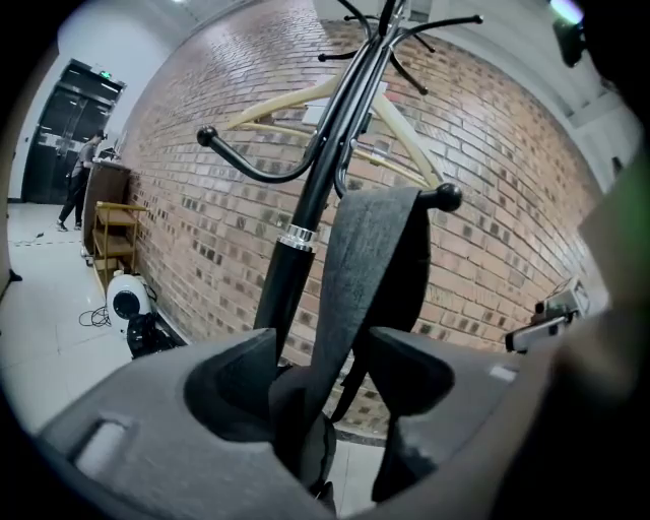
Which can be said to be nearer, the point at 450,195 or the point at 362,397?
the point at 450,195

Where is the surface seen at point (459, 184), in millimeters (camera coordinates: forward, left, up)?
(381, -443, 244)

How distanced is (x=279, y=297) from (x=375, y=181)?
0.443 meters

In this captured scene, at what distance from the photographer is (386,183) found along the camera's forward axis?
43.0 cm

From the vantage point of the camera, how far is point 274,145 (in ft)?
1.600

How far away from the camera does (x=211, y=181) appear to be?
1.819 ft

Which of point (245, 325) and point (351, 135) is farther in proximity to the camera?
point (245, 325)

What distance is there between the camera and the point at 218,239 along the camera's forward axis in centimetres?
56.4

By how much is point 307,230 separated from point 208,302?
28.69 inches

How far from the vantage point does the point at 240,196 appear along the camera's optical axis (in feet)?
1.737

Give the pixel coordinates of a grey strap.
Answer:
[365,263]

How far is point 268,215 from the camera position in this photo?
20.15 inches

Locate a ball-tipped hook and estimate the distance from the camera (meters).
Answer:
[447,196], 0.082 meters

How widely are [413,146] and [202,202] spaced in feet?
2.656

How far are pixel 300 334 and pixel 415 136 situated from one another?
0.655m

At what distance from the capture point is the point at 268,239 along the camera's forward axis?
1.700 ft

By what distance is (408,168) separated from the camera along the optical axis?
0.253 meters

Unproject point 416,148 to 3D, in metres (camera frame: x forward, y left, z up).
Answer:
(0.223, -0.169, 0.203)

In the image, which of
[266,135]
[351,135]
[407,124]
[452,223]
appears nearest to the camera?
[351,135]
